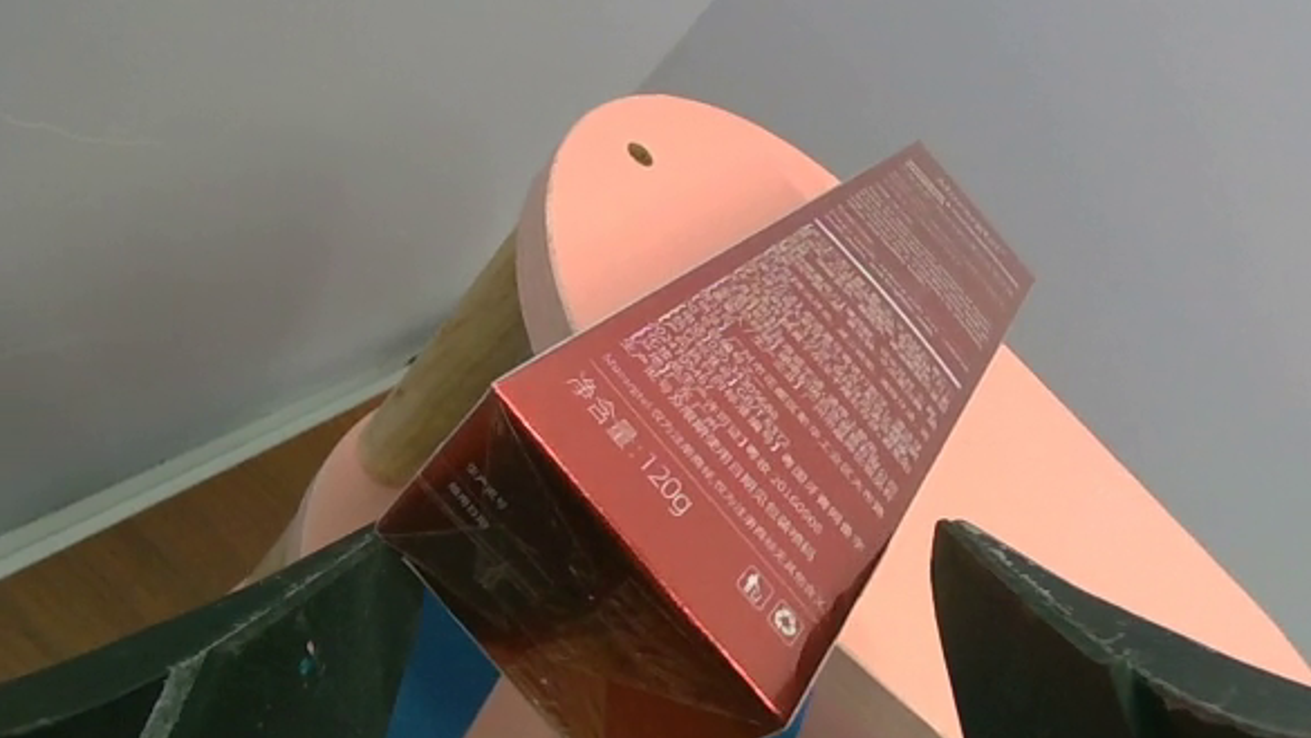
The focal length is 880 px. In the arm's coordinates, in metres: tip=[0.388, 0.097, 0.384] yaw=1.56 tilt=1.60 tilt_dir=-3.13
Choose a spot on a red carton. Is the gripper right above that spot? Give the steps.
Red carton: pixel (657, 519)
Where the gripper would land: (676, 542)
Gap right in the image: about -0.019 m
Gap up in the image: about -0.017 m (as if seen from straight overhead; perspective puts the point's pixel above the landing spot)
Image right, in the arm's axes = (cos(yaw), sin(yaw)) = (cos(1.56), sin(1.56)) = (0.011, 1.000)
Image up, in the arm's axes = (-sin(yaw), cos(yaw)) = (-1.000, 0.011)
Move = gap right * image right + gap up * image up = -0.019 * (0.011, 1.000) + (-0.017) * (-1.000, 0.011) = (0.017, -0.019) m
New position = tip + move = (0.388, 0.097) + (0.017, -0.019) = (0.405, 0.078) m
Distance to move = sqrt(0.017^2 + (-0.019)^2) = 0.025 m
Lined up (within 0.02 m)? 0.025 >= 0.02, so no
